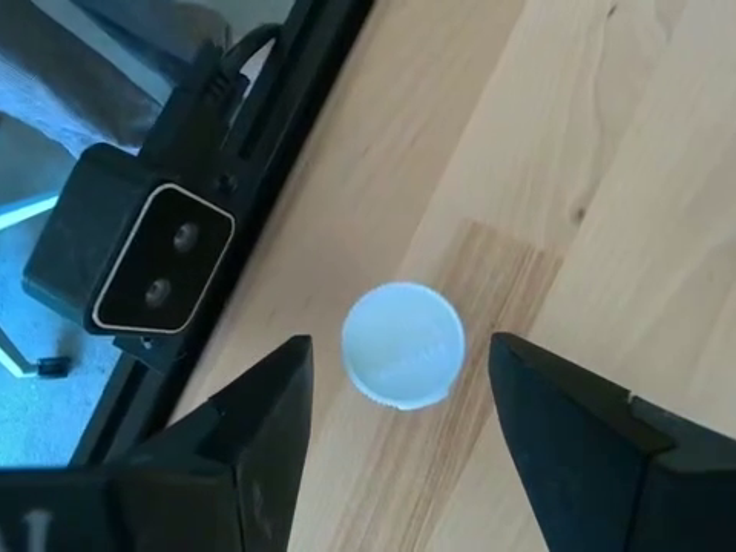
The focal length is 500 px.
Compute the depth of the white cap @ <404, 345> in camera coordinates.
about 10.6 centimeters

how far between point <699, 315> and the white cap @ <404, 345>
about 10.4 centimeters

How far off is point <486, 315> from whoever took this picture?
about 16.2 centimeters

